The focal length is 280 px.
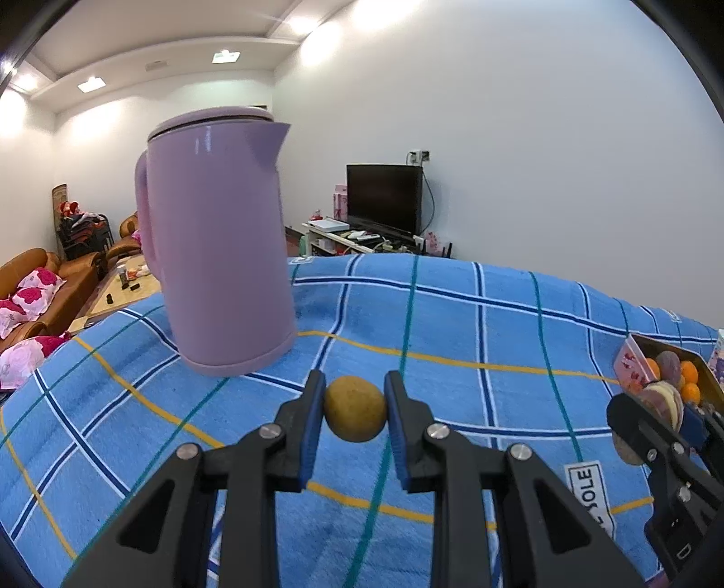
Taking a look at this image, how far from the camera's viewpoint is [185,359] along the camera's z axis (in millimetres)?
239

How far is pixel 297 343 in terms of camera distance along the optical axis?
0.941ft

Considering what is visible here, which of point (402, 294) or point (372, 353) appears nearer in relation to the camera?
point (372, 353)

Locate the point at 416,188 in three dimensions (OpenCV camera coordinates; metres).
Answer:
(0.384, -0.745, 1.558)

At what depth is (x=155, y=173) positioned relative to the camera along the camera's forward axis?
0.519ft

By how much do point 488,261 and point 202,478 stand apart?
5.345 ft

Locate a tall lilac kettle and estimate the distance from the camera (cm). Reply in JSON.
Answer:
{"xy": [217, 244], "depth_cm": 19.2}

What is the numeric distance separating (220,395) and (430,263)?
0.903 ft

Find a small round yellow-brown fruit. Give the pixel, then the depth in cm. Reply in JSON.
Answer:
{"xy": [355, 414], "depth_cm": 10.1}

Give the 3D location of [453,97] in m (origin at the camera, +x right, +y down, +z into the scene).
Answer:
(0.594, -1.279, 1.224)

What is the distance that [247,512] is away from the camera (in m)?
0.047

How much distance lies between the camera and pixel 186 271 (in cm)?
19.4

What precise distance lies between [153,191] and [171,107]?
4.406m

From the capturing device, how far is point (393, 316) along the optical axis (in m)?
0.297

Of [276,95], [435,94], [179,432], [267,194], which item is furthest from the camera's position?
[276,95]

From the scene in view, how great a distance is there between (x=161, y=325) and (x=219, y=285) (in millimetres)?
143

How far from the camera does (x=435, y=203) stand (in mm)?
1639

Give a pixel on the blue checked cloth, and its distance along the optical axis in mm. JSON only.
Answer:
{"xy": [453, 326], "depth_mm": 281}

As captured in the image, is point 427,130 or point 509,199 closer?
point 509,199

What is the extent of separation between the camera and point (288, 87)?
2.810m
